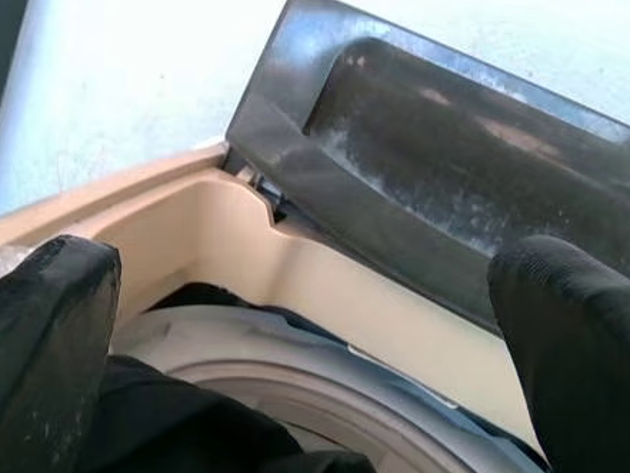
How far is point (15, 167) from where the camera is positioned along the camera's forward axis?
74.6cm

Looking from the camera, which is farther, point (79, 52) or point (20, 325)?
point (79, 52)

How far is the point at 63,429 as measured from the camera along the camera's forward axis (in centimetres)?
7.4

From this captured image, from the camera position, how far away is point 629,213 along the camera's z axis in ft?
1.364

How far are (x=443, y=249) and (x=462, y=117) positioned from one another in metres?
0.098

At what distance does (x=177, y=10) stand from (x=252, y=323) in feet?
1.293

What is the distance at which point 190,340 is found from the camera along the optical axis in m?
0.435

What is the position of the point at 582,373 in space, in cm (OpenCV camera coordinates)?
(3.5, 1.8, 8.0)

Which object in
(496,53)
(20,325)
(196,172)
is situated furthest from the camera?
(496,53)

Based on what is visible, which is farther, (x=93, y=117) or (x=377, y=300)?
(x=93, y=117)

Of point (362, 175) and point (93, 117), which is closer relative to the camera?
point (362, 175)

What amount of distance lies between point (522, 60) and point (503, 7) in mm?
55

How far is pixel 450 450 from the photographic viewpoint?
1.712 ft

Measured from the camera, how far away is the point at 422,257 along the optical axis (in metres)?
0.448

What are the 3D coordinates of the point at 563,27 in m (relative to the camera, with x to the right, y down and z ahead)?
(0.242, -0.205, 0.582)

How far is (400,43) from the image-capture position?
0.420 m

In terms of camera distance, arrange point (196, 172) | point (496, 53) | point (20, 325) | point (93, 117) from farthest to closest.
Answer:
1. point (93, 117)
2. point (496, 53)
3. point (196, 172)
4. point (20, 325)

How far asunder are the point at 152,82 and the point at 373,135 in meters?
0.367

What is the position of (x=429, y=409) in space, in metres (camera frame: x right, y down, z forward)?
(0.098, 0.150, 0.519)

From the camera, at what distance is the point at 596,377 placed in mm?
77

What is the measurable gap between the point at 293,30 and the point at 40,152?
471 mm

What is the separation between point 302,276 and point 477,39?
0.318 metres

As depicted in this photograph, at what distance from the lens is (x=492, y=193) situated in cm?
44.3
